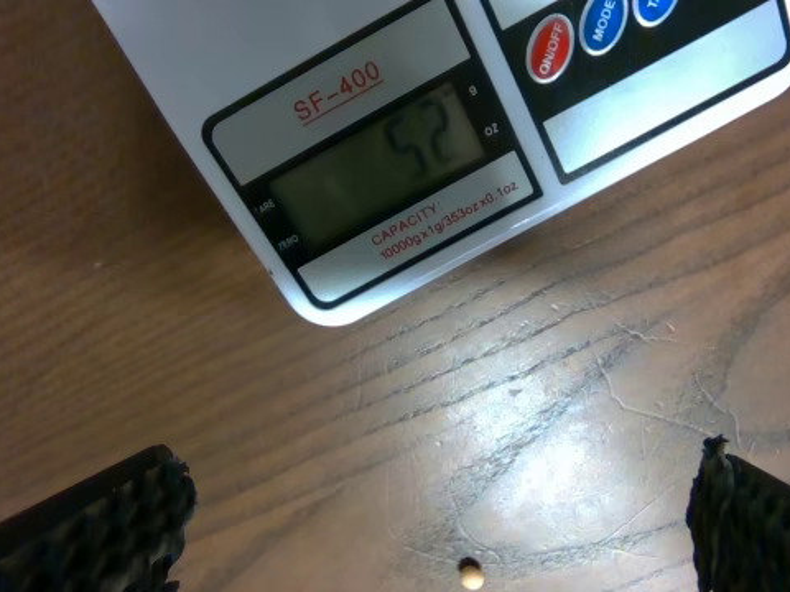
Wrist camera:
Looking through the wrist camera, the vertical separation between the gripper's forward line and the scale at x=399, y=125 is 5.2 cm up.
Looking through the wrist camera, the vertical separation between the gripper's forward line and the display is 3.8 cm up.
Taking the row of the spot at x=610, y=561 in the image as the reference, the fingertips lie above it.
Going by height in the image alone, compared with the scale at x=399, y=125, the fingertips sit lower.
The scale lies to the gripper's left.
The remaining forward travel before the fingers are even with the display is 6.4 cm.
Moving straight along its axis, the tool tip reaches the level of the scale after 6.6 cm.
